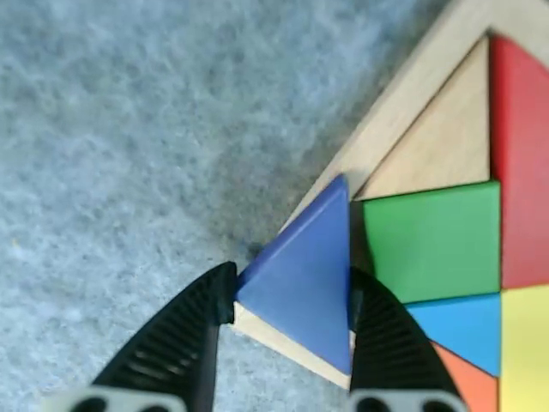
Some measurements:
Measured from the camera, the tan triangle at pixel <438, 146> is 99mm away.
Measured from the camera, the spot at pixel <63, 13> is 96mm away.
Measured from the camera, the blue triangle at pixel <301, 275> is 109mm away.
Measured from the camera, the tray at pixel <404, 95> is 94mm away.
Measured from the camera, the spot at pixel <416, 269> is 112mm away.
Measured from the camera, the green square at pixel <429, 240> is 108mm away.
